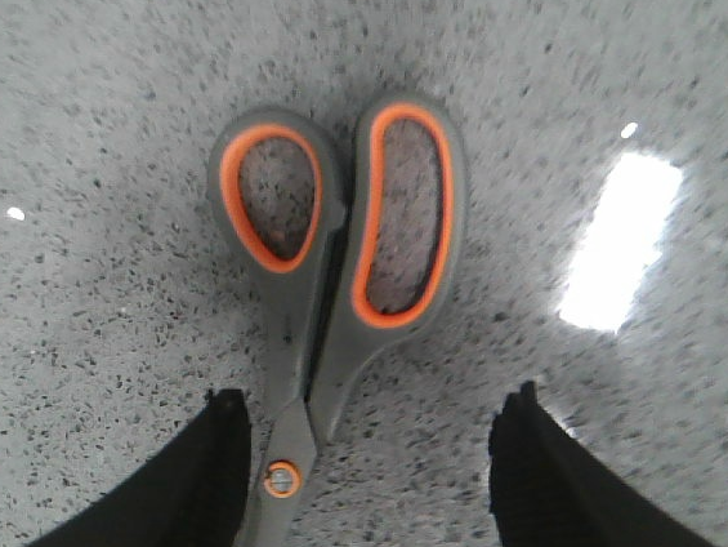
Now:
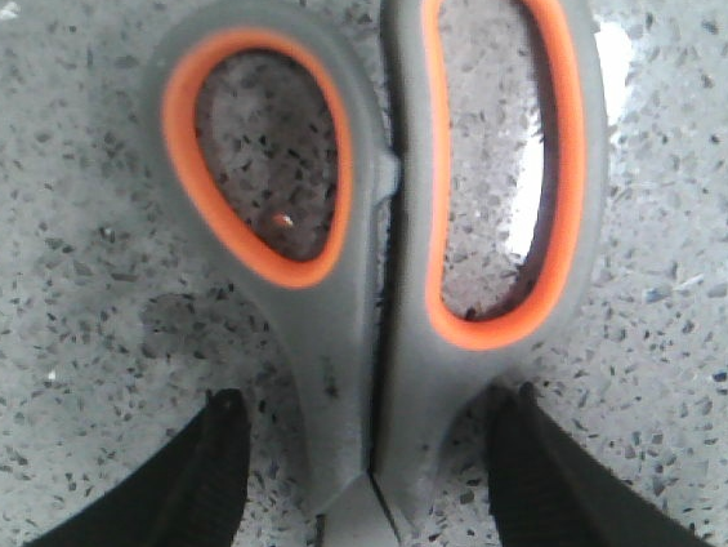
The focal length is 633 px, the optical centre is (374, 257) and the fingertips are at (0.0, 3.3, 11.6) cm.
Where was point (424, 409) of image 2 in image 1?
[342, 360]
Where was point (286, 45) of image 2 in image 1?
[296, 135]
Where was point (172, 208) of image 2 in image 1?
[216, 215]
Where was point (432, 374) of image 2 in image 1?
[349, 338]
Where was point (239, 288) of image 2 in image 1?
[246, 271]
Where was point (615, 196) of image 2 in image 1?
[478, 253]
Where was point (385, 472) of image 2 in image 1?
[314, 400]
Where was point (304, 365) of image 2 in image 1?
[274, 320]
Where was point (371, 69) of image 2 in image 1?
[344, 157]
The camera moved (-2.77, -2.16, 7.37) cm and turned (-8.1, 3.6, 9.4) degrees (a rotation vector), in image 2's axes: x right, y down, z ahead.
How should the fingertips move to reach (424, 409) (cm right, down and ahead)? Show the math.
In image 1: (342, 360)
Lens distortion: small
Without the rotation = (342, 360) rotated by (8.1, -3.6, -9.4) degrees = (313, 277)
Shift in y = 277 − 409 = -132 px
Pixels from centre = 277 − 257 = 20 px
Depth = (focal length × move down − pixels from centre × move ahead) ÷ shift = (633 × (-2.16) − 20 × 7.37) ÷ (-132) = (-1367.28 − 147.4) ÷ (-132) = -1514.68 ÷ (-132) = 11.5 cm
Right of the camera = (x − centre x) × depth ÷ focal length = (424 − 374) × 11.5 ÷ 633 = 0.9 cm
Down from the camera = (y − centre y) × depth ÷ focal length = (409 − 257) × 11.5 ÷ 633 = 2.8 cm
Offset = (right, down, depth) − fingertips = (0.9, 2.8, 11.5) − (0.0, 3.3, 11.6) = (0.9, -0.5, -0.1) cm
Would the fingertips close on that exact spot? yes
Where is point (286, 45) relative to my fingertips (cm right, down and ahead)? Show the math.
In image 1: (296, 135)
Lens distortion: small
Without the rotation = (296, 135) rotated by (8.1, -3.6, -9.4) degrees = (224, 56)
Shift in x = 224 − 286 = -62 px
Pixels from centre = 224 − 374 = -150 px
Depth = (focal length × move right − pixels from centre × move ahead) ÷ shift = (633 × (-2.77) − (-150) × 7.37) ÷ (-62) = (-1753.41 − (-1105.5)) ÷ (-62) = -647.91 ÷ (-62) = 10.5 cm
Right of the camera = (x − centre x) × depth ÷ focal length = (286 − 374) × 10.5 ÷ 633 = -1.5 cm
Down from the camera = (y − centre y) × depth ÷ focal length = (45 − 257) × 10.5 ÷ 633 = -3.5 cm
Offset = (right, down, depth) − fingertips = (-1.5, -3.5, 10.5) − (0.0, 3.3, 11.6) = (-1.5, -6.8, -1.1) cm
Would the fingertips close on that exact spot? no
